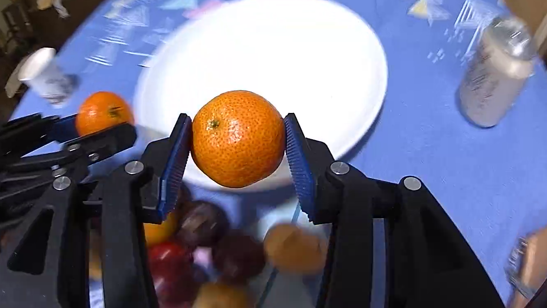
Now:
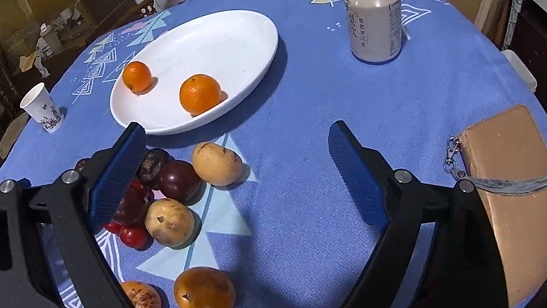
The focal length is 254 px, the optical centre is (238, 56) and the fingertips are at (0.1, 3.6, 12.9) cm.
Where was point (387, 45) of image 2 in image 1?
[500, 112]
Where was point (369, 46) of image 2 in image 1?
[485, 109]
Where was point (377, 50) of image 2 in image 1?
[490, 116]
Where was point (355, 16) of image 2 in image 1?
[489, 76]
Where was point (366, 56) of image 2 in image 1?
[475, 117]
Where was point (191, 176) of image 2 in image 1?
[256, 257]
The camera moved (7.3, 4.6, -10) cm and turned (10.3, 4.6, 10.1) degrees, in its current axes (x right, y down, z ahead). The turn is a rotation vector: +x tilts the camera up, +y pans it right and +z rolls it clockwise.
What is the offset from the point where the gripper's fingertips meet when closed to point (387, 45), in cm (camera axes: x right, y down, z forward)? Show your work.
In image 1: (500, 112)
Lens distortion: too large to triangulate
Depth ≈ 23.8 cm
Right of the camera ≈ 16.0 cm
Down from the camera ≈ -1.1 cm
From the fingertips = (right, down, depth) - fingertips = (16.0, -1.1, 23.8) - (0.1, 3.6, 12.9) = (15.9, -4.7, 10.9) cm
Between the fingers? no
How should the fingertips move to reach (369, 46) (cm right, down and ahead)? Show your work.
In image 1: (485, 109)
Lens distortion: too large to triangulate
Depth ≈ 24.6 cm
Right of the camera ≈ 14.1 cm
Down from the camera ≈ -1.1 cm
From the fingertips = (right, down, depth) - fingertips = (14.1, -1.1, 24.6) - (0.1, 3.6, 12.9) = (14.0, -4.7, 11.7) cm
Between the fingers? no
